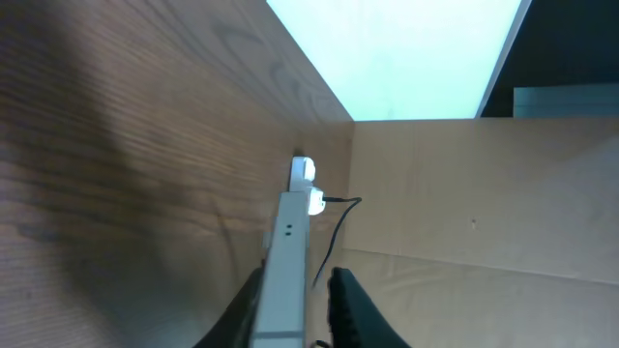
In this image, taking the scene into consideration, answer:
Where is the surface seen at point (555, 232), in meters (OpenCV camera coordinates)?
(0.607, 0.145, 0.775)

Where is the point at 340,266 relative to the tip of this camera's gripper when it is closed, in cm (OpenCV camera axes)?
(9.0, 25.0, 87.5)

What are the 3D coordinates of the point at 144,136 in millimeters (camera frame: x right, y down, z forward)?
(-155, -35, 290)

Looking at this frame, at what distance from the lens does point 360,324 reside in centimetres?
6.3

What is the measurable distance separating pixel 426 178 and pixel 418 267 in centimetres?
25.5

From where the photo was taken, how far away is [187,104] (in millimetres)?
340

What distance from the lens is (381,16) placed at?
19.68 inches

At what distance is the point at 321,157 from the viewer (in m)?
0.762

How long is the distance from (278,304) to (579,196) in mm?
967

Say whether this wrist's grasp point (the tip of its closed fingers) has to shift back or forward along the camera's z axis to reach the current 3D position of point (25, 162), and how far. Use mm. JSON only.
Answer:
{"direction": "forward", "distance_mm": 110}

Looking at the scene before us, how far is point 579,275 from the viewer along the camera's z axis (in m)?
0.744

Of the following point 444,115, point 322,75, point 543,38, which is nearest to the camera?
point 543,38

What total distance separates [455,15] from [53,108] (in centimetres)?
52.4

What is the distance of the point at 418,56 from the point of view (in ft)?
1.999

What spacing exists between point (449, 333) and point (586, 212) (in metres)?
0.456

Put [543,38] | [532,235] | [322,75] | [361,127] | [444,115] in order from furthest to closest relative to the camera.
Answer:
1. [361,127]
2. [444,115]
3. [532,235]
4. [322,75]
5. [543,38]

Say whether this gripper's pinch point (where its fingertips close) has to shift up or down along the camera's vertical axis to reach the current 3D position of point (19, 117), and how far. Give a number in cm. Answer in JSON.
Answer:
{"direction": "up", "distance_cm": 7.1}

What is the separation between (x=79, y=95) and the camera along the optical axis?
23.4 centimetres

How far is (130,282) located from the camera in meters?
0.283

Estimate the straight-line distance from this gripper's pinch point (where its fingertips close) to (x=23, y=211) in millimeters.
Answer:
220

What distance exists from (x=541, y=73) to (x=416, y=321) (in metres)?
0.692

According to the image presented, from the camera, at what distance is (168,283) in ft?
1.071

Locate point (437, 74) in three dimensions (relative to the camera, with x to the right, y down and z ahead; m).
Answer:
(0.270, -0.214, 0.672)

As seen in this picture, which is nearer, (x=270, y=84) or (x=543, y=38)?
(x=270, y=84)

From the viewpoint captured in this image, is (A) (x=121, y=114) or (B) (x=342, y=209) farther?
(B) (x=342, y=209)

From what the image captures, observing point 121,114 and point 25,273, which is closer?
point 25,273

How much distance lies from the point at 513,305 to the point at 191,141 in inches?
33.81
